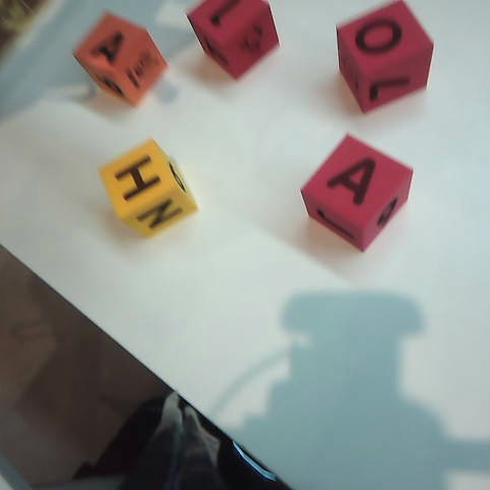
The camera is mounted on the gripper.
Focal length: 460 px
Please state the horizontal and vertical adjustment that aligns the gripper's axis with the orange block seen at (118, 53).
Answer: Left 8.8 cm, up 1.3 cm
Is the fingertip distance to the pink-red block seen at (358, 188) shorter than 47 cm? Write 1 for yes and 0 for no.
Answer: 1
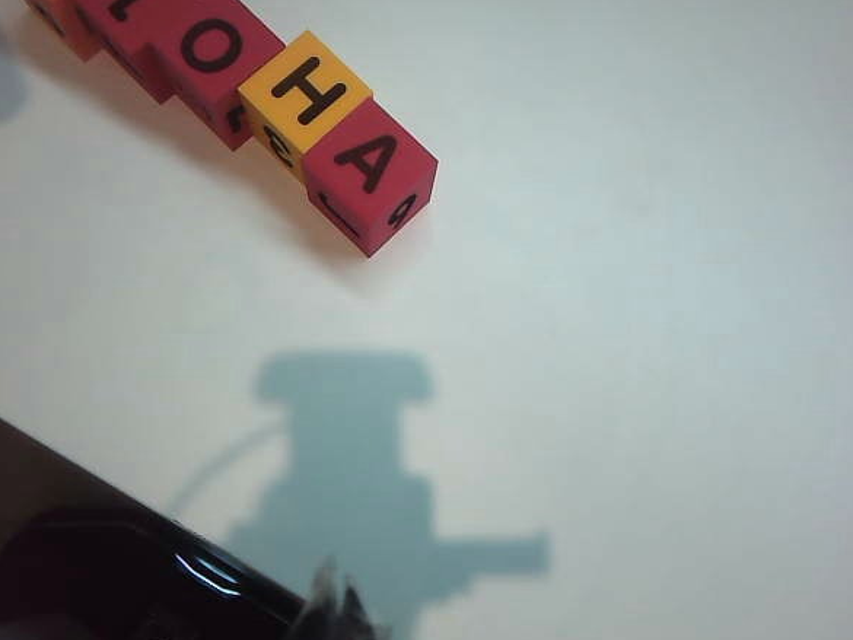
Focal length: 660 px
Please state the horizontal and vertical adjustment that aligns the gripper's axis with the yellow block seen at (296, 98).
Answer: Left 5.1 cm, up 1.1 cm
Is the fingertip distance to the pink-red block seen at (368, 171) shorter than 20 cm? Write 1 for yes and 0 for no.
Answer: 0
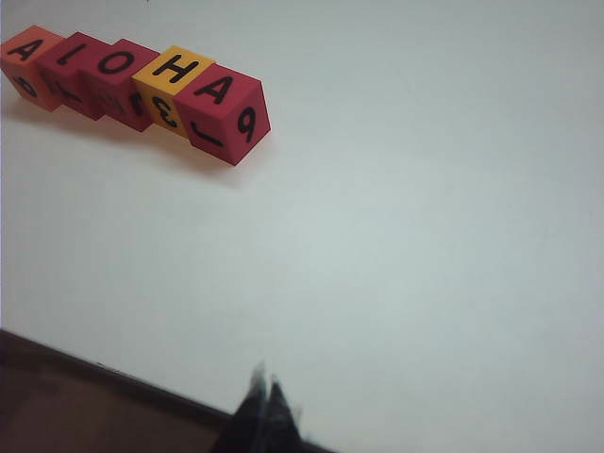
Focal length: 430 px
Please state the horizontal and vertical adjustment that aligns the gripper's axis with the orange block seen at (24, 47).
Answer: Left 25.7 cm, up 1.5 cm
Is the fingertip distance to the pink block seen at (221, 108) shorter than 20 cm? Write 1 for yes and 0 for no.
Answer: 0
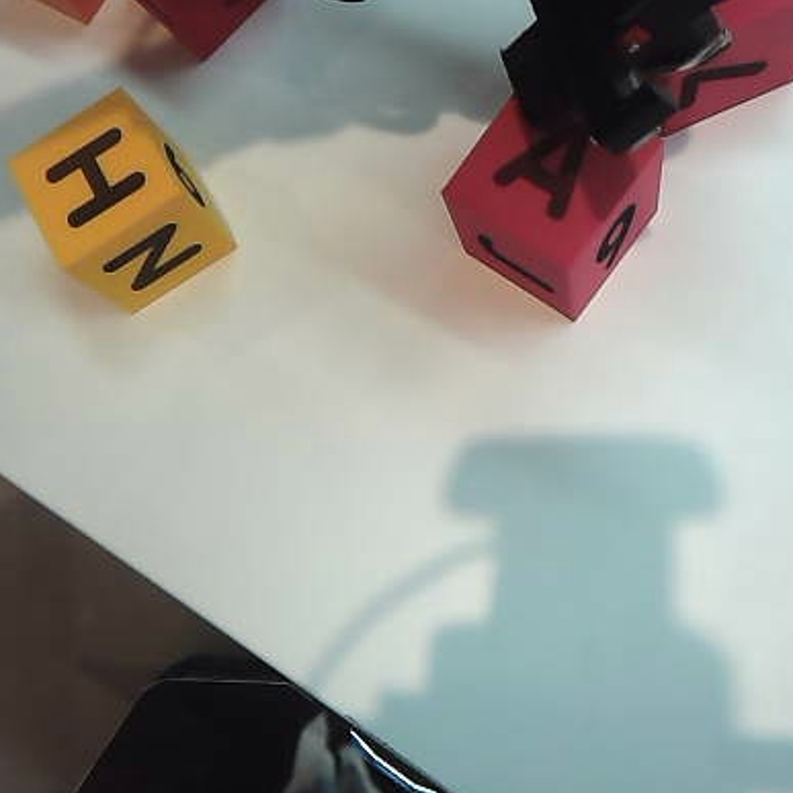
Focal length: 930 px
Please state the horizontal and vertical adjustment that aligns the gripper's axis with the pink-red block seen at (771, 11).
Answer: Right 11.2 cm, up 3.8 cm
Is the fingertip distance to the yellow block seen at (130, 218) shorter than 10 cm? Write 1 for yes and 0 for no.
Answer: 0
